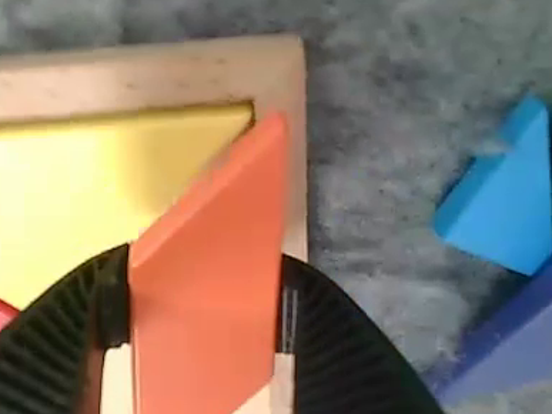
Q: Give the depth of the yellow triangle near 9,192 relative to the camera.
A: 13.1 cm
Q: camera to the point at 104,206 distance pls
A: 13.5 cm
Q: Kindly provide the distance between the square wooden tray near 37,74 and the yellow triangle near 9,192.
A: 2.8 cm
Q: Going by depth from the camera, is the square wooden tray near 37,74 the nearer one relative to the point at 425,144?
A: yes
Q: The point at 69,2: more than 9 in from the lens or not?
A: no
